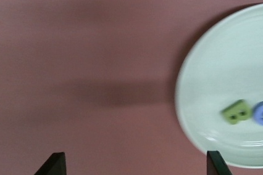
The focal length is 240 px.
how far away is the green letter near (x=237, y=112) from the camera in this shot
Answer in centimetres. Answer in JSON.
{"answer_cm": 28.2}
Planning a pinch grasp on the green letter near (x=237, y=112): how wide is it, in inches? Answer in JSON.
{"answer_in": 0.9}
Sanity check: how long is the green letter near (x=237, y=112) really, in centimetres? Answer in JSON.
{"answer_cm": 3.3}
